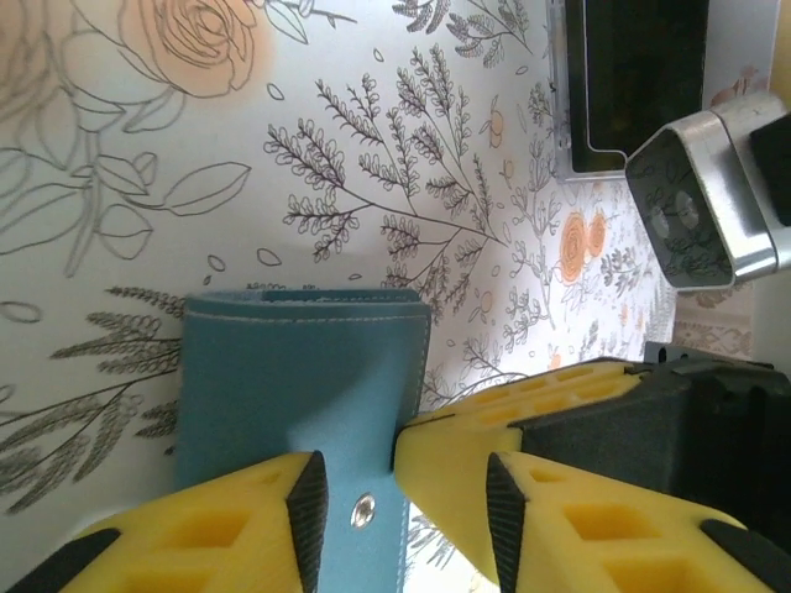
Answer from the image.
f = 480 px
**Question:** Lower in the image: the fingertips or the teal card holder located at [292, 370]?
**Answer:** the fingertips

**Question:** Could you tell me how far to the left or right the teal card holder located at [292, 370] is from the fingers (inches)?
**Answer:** 0.9 inches to the left

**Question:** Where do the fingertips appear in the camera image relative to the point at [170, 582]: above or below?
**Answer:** above

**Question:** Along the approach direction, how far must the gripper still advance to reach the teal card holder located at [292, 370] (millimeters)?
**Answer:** 11 millimeters

